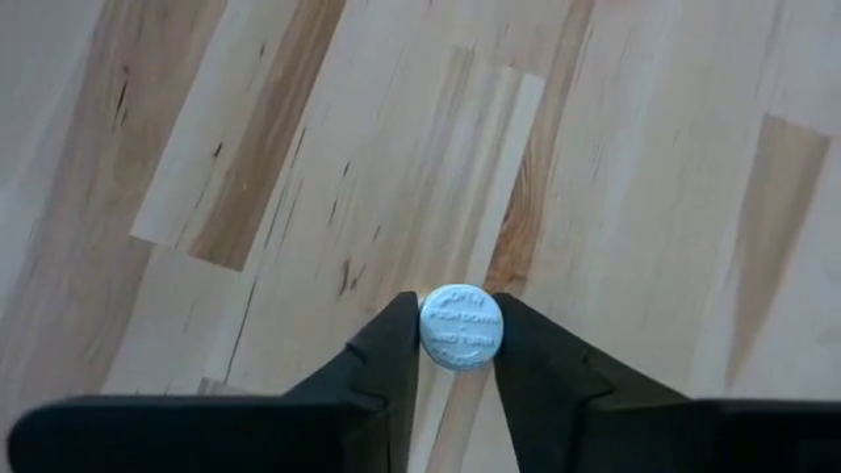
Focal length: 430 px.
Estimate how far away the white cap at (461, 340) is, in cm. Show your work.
True size: about 1.8 cm
Edge pixels: (461, 284), (461, 371)
Size in the image = 371 - 284 = 87 px
Distance = focal length * true size / size in the image = 430 * 1.8 / 87 = 8.9 cm
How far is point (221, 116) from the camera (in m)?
0.17
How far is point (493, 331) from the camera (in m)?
0.09
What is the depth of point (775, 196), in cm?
17.8
